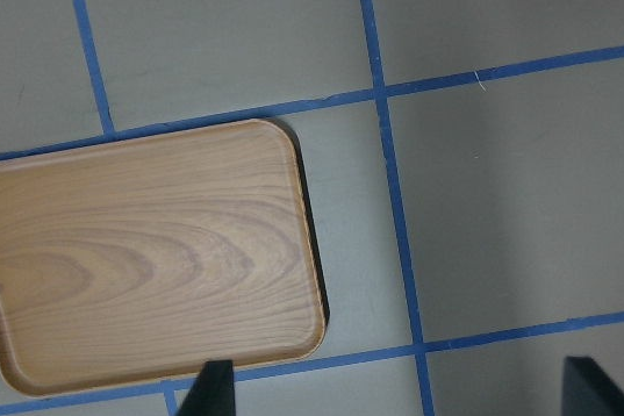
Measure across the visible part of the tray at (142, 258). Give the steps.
Actual size ≈ 22.2 cm
Edges: (126, 141), (164, 375)
Size in pixels = √((164 − 126)² + (375 − 141)²) = 237 px
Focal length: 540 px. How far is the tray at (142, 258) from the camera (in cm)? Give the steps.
Distance from the camera = focal length × actual size / size in pixels = 540 × 22.2 / 237 = 50.6 cm
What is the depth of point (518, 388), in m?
0.507
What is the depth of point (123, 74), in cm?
46.9
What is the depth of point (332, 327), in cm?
50.0
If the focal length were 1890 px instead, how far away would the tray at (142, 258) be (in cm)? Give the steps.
Distance from the camera = focal length × actual size / size in pixels = 1890 × 22.2 / 237 = 177.0 cm
